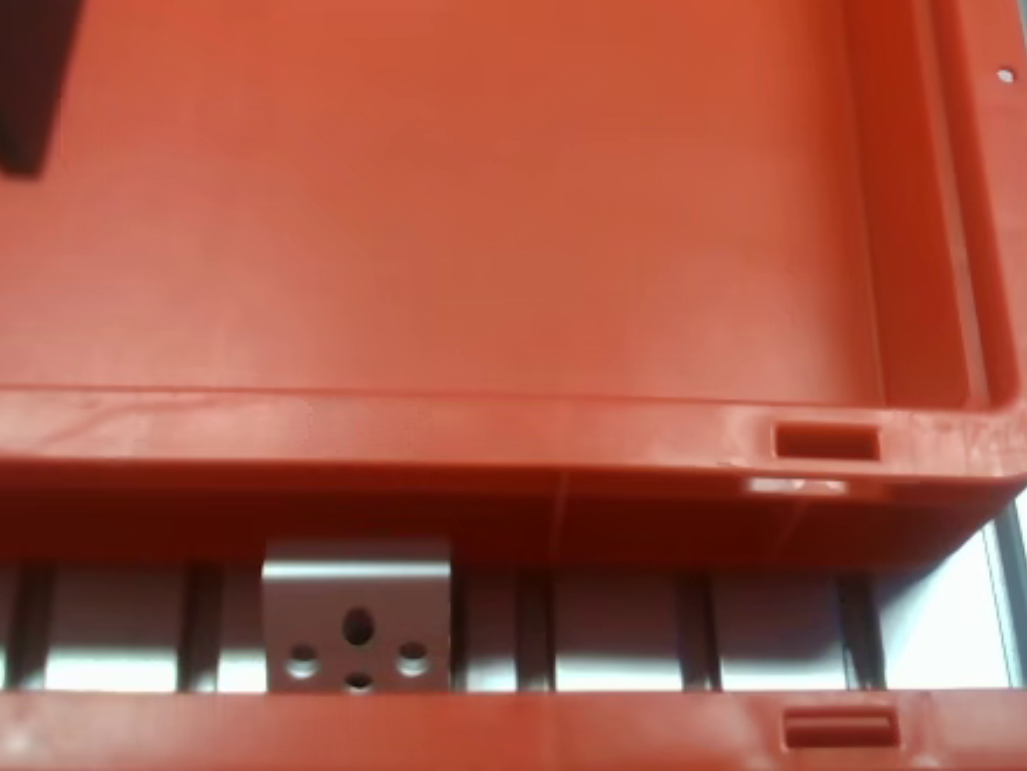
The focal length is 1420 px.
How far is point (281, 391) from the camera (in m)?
0.289
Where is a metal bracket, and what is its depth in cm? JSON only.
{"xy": [358, 617], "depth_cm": 31.8}
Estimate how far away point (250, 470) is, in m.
0.284
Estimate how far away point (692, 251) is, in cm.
39.7
